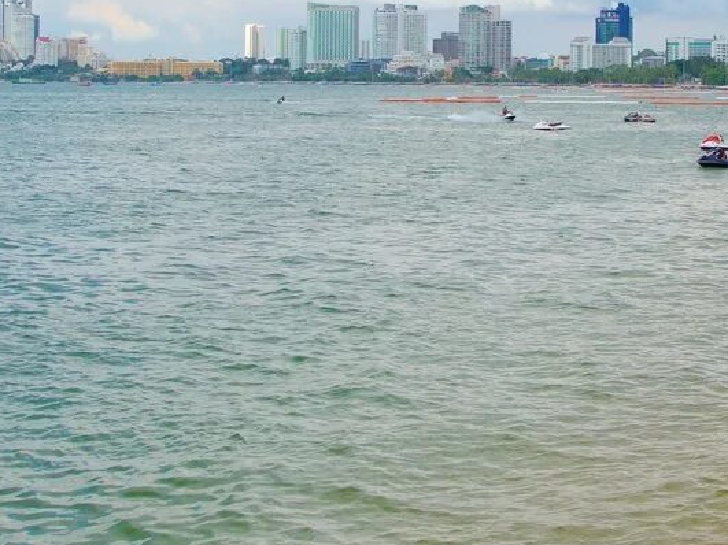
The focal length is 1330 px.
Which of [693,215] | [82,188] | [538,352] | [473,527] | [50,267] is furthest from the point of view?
[82,188]

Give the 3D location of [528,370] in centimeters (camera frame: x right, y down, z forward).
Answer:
(247, 145, 1991)

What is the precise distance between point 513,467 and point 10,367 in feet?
32.9

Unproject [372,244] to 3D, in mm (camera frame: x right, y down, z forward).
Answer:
(283, -796, 36932)

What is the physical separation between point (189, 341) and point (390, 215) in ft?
71.5

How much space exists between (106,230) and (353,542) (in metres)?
30.0

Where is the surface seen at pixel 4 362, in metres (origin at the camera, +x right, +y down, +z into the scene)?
(-5.64, 1.38, 22.41)

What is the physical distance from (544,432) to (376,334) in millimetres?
7495

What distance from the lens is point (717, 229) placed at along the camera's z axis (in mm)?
38160

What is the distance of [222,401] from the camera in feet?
62.4

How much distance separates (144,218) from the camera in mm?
45218

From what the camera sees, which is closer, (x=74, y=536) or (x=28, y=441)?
(x=74, y=536)

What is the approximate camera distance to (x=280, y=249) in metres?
36.2

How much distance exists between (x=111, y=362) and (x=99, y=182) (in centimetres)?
3978

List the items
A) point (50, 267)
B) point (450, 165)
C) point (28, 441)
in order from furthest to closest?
1. point (450, 165)
2. point (50, 267)
3. point (28, 441)

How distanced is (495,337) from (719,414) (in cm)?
651

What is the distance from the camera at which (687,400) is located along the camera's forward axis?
1746cm

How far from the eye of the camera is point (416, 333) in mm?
23477

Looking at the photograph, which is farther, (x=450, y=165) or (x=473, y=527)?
(x=450, y=165)

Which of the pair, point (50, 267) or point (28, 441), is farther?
point (50, 267)

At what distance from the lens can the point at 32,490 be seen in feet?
50.2

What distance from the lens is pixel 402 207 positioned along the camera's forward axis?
4769cm

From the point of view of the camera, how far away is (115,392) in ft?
65.3
